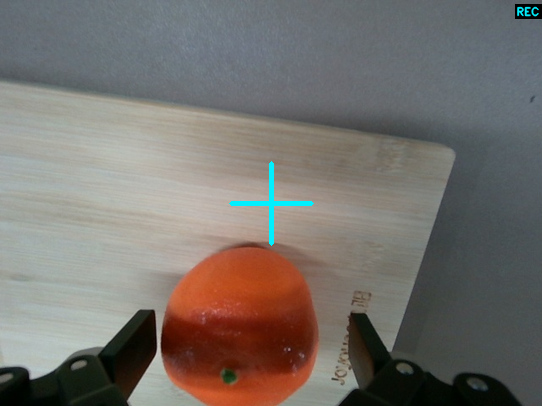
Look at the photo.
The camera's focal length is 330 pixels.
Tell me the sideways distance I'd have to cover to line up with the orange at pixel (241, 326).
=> 0.1 inches left
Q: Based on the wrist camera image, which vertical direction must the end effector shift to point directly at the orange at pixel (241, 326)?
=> up
